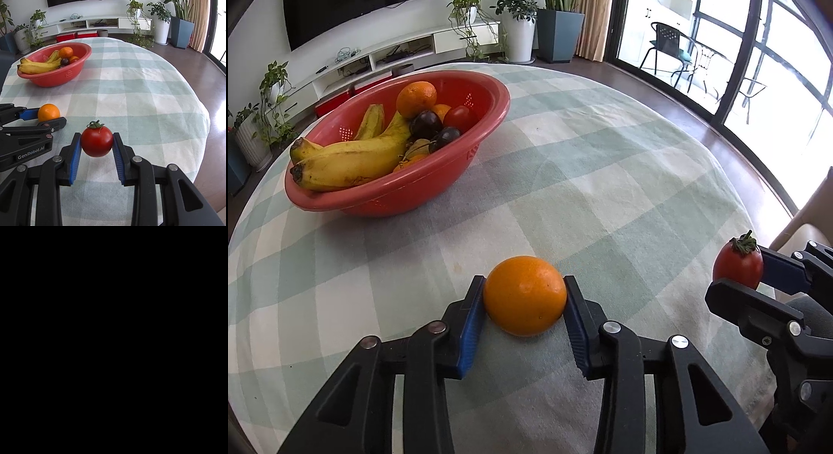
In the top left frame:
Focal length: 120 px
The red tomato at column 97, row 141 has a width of 3.0 centimeters.
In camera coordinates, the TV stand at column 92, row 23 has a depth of 179.3 centimeters.
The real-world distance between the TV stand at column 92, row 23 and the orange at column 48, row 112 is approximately 215.7 centimeters.
